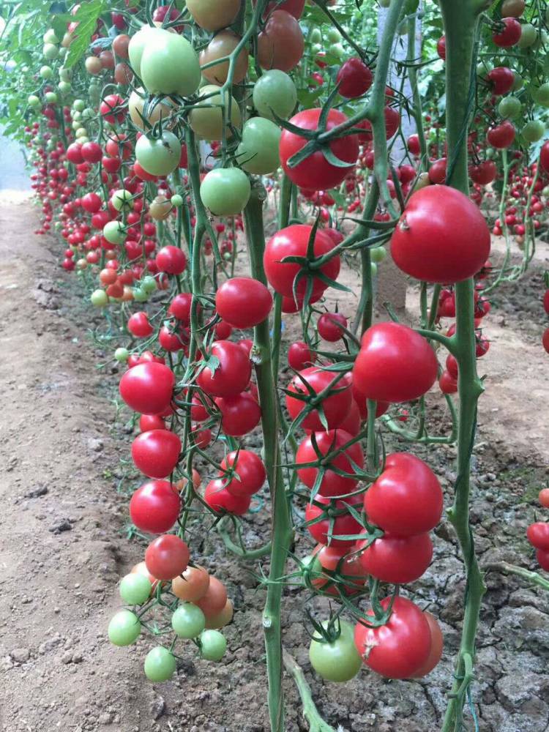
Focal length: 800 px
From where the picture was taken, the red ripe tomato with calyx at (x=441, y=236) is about 44.2 centimetres away.
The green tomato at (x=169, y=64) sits 51.9 centimetres from the camera.
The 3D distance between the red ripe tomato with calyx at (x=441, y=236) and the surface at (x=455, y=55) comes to 13.9 centimetres.
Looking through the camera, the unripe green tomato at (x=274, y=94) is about 55.4 centimetres away.
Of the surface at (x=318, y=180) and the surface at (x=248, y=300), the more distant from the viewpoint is the surface at (x=248, y=300).
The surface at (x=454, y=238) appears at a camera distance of 44.3 centimetres.
